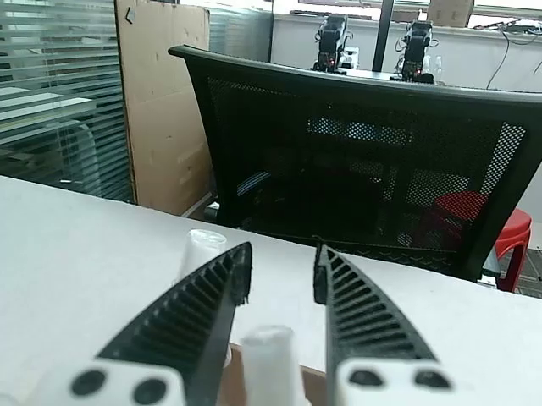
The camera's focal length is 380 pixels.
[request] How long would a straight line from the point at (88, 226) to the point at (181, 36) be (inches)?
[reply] 27.0 in
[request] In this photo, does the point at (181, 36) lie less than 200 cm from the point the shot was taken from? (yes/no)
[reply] Yes
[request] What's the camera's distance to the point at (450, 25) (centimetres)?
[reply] 166.5 cm
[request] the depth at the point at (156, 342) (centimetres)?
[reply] 8.8 cm
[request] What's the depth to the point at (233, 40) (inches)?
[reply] 57.1 in
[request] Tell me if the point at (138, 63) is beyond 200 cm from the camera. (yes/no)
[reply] No
